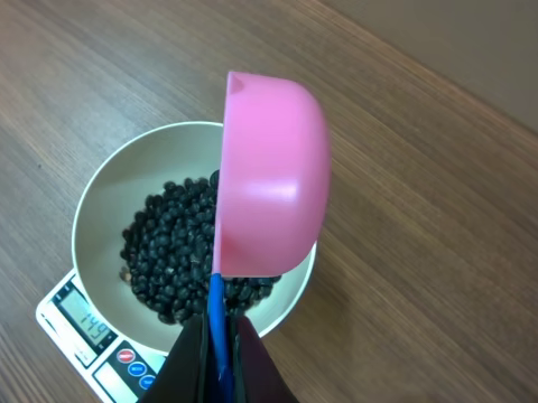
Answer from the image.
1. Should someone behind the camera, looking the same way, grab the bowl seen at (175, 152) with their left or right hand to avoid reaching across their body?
Left.
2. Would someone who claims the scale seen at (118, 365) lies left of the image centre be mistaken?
No.
